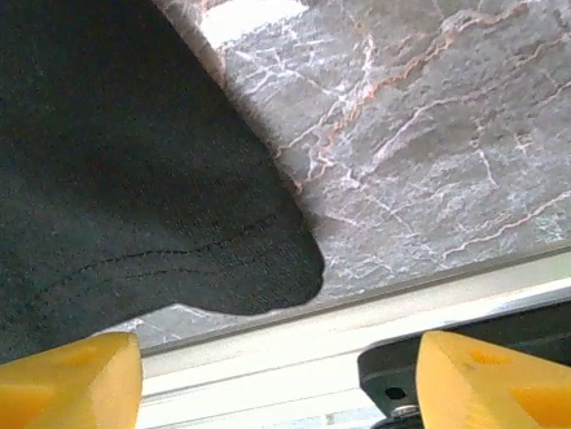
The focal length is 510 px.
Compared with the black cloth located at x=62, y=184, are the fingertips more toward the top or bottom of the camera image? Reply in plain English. The fingertips are nearer the bottom of the camera image than the black cloth located at x=62, y=184.
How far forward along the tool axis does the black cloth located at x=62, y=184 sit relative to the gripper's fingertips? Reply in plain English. Around 3.0 cm to go.
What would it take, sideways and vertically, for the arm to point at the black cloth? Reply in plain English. The offset is 4.8 cm left and 1.9 cm up.
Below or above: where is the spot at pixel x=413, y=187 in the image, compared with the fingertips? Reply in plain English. The spot at pixel x=413, y=187 appears above the fingertips in the image.
